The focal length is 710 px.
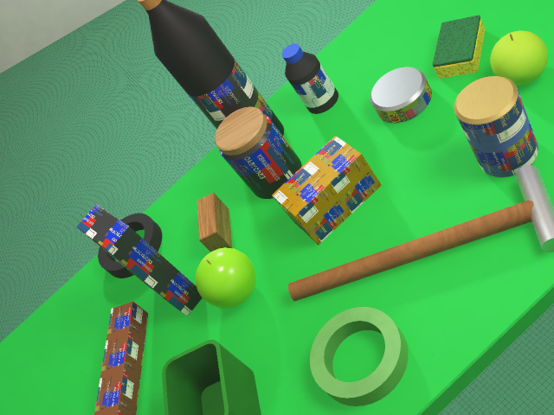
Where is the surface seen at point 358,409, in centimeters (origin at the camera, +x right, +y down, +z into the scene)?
(9.1, 22.6, 78.8)

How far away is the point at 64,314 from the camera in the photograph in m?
1.142

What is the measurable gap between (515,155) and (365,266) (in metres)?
0.223

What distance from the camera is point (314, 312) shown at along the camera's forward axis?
89.7cm

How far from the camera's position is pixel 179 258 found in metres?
1.084

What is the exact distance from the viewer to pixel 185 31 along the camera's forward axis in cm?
96.6

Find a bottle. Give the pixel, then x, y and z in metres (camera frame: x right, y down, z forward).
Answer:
[309,79], at (0.049, -0.194, 1.072)

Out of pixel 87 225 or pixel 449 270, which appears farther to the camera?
pixel 87 225

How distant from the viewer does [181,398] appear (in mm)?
855

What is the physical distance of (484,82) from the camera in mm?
832

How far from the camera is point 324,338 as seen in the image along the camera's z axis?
32.95 inches

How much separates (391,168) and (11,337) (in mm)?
687

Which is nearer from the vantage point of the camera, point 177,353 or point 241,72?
point 177,353

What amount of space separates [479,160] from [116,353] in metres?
0.548

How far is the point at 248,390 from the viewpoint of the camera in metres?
0.845

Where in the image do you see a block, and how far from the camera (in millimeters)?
(214, 223), 1021 millimeters

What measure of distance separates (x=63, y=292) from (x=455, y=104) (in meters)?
0.713

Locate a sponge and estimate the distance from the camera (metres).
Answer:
(459, 47), 1.008 metres

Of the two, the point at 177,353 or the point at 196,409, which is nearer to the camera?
the point at 196,409

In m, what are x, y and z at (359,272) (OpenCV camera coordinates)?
(0.102, 0.081, 0.873)
